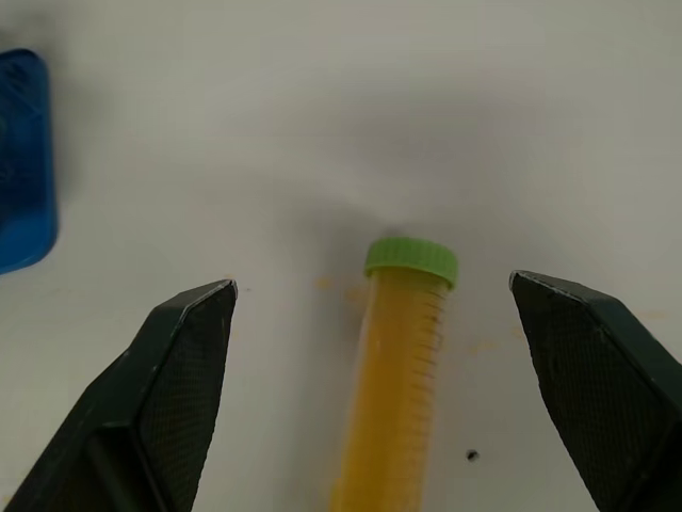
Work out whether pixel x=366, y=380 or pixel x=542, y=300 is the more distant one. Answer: pixel x=366, y=380
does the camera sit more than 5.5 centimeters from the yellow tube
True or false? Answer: true
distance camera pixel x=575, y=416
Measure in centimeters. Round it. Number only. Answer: 7
